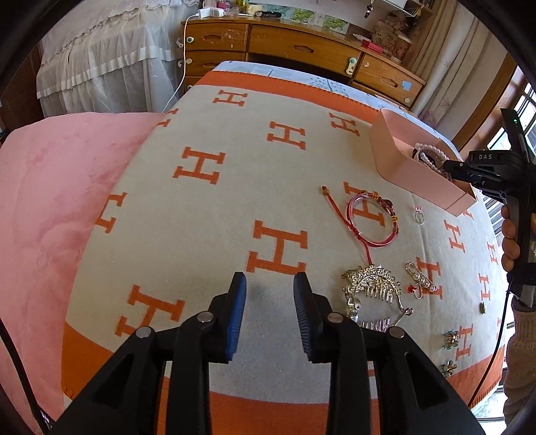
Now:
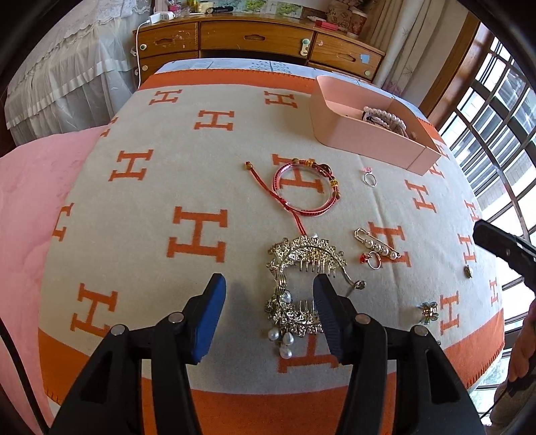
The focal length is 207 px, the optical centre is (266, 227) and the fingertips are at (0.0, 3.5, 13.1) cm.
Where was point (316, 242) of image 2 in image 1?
[382, 272]
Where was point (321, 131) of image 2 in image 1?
[383, 165]
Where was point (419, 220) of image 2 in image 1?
[452, 258]
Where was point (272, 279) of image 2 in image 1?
[344, 301]
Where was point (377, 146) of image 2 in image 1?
[427, 187]
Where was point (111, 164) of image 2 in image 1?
[175, 159]
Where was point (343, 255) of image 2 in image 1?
[400, 285]
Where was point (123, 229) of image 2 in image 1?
[194, 233]
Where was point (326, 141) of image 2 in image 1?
[387, 176]
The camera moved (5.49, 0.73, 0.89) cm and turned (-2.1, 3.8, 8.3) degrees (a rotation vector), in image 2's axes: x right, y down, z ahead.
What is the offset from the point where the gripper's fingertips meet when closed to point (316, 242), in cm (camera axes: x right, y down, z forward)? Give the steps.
Same point in image 1: (382, 272)
Lens distortion: too large to triangulate
Estimated depth ≈ 15.6 cm
Right of the camera = (x - centre x) × depth / focal length = (316 - 266) × 15.6 / 207 = 3.8 cm
Down from the camera = (y - centre y) × depth / focal length = (242 - 227) × 15.6 / 207 = 1.1 cm
Offset = (right, down, depth) - fingertips = (3.8, 1.1, 15.6) - (0.0, 3.5, 13.1) = (3.8, -2.4, 2.5) cm
Between the fingers? no
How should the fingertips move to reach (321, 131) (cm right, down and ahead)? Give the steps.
Same point in image 1: (383, 165)
Lens distortion: too large to triangulate
Estimated depth ≈ 21.1 cm
Right of the camera ≈ 6.3 cm
Down from the camera ≈ -11.0 cm
Offset = (right, down, depth) - fingertips = (6.3, -11.0, 21.1) - (0.0, 3.5, 13.1) = (6.3, -14.5, 8.0) cm
Between the fingers? no
